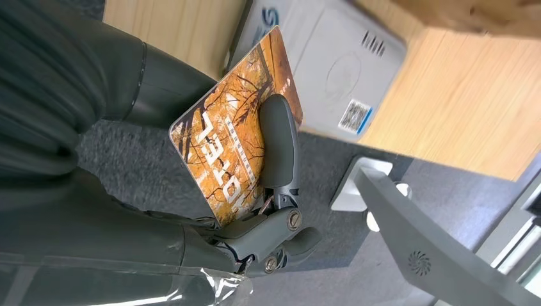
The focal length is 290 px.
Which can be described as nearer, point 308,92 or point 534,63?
point 308,92

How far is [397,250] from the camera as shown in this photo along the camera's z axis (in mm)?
1405

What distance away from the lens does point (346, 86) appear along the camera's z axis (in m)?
0.217

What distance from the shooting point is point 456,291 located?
114.8 centimetres

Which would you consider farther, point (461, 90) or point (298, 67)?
point (461, 90)

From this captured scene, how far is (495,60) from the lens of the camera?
1.086 ft

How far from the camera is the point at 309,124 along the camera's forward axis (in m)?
0.221

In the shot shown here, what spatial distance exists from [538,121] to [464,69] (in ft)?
0.814

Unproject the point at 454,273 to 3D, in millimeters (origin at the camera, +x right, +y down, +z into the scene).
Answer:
(756, 495, 1167)

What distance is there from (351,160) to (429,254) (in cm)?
64.5

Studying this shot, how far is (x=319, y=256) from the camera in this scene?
2101mm

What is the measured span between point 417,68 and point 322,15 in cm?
15.1

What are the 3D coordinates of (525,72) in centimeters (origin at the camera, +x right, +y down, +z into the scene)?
(32.9, -10.5, 36.6)

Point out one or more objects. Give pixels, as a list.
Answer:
- card [239, 150]

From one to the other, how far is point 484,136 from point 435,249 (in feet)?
3.432

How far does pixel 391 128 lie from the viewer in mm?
315

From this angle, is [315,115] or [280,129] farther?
[315,115]

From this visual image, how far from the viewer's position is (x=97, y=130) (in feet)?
3.121
